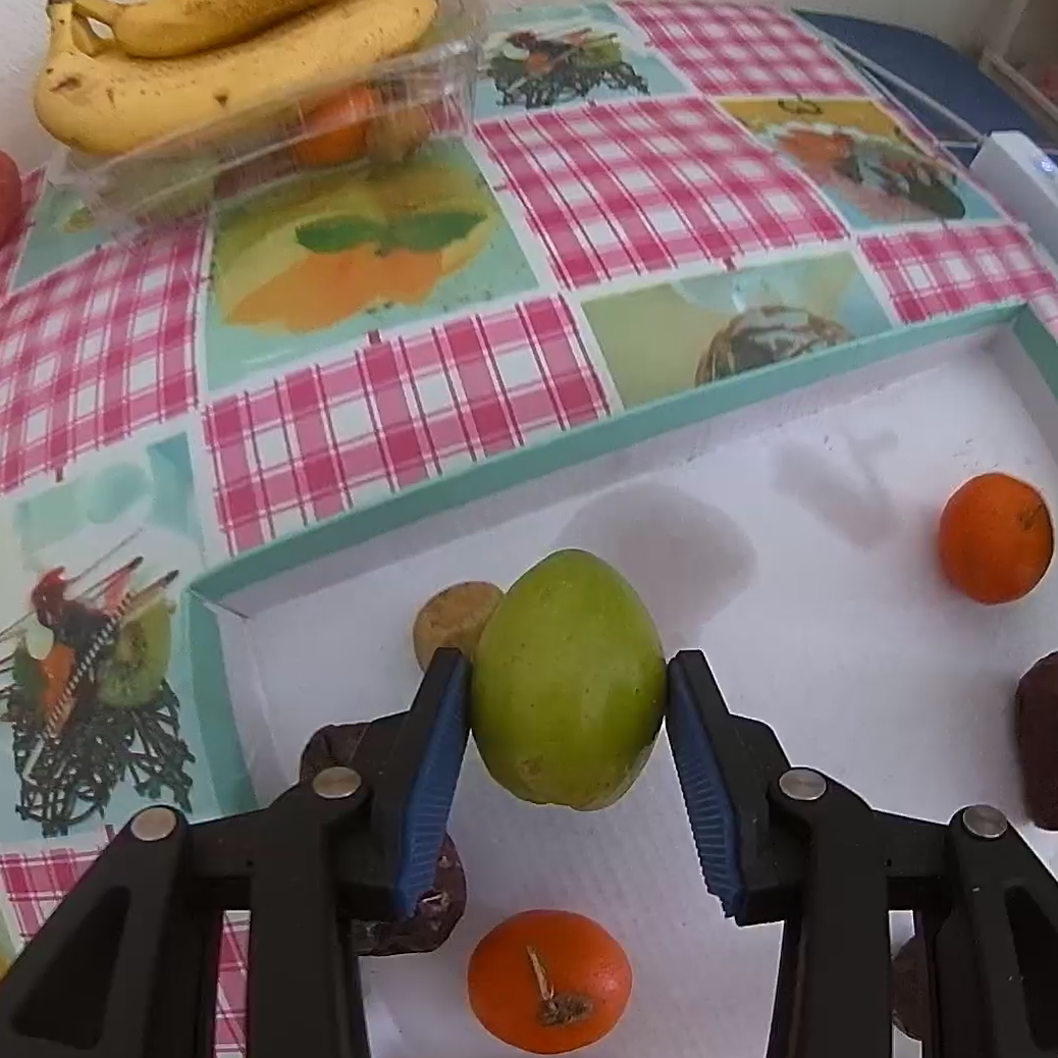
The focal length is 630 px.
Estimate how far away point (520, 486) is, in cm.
15.7
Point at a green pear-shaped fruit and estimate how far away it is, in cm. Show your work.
Position in the image: (566, 670)
Opposite edges: (471, 684), (665, 676)
Size in the image = sqrt((665 - 471)**2 + (684 - 676)**2) = 194 px
Actual size ~ 3.5 cm
Distance from the camera = focal length * actual size / size in the image = 630 * 3.5 / 194 = 11.4 cm
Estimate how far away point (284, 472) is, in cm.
17.1
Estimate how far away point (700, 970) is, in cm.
12.3
